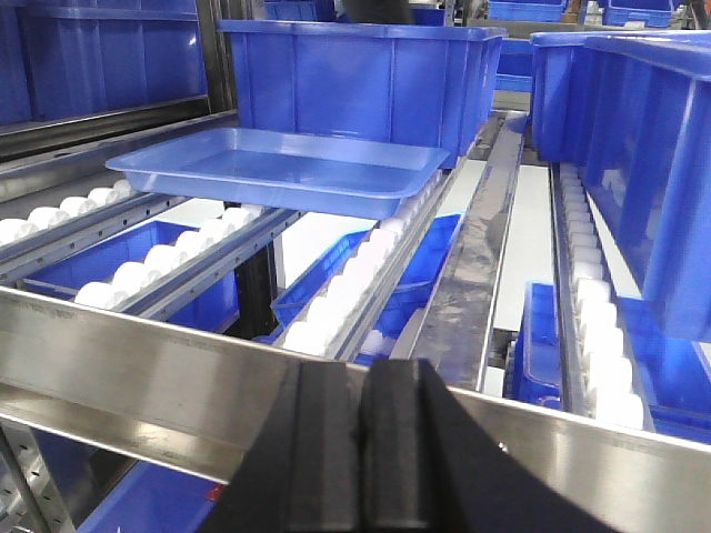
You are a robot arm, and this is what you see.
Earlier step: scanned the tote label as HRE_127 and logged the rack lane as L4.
please estimate depth for the blue tray near <279, 169>
Report lengths in centimeters.
=> about 68.0 centimeters
Find the distance between the deep dark-blue bin near <356, 83> and the camera. Report lengths in centimeters.
=> about 74.8 centimeters
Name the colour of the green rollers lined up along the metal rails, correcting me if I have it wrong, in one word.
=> White
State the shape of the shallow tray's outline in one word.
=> Rectangular
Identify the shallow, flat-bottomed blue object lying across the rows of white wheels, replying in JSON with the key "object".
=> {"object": "tray"}
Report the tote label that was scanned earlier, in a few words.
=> HRE_127
